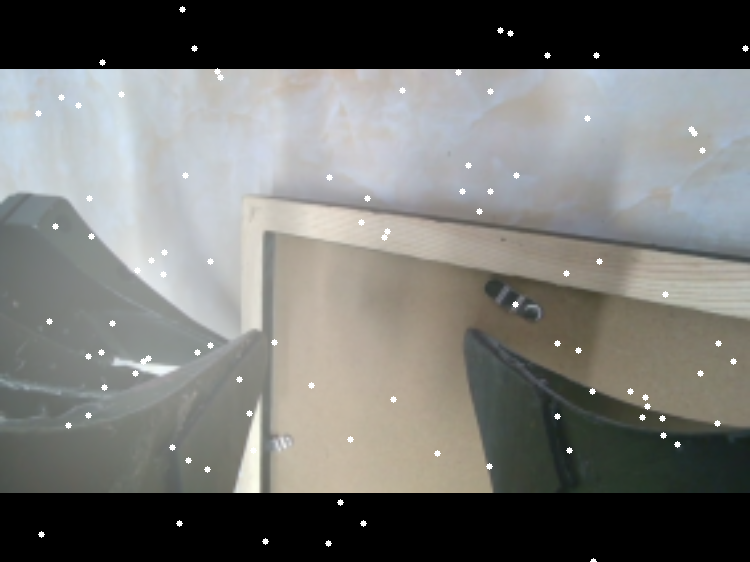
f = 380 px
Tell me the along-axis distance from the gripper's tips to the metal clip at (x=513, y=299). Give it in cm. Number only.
0.6

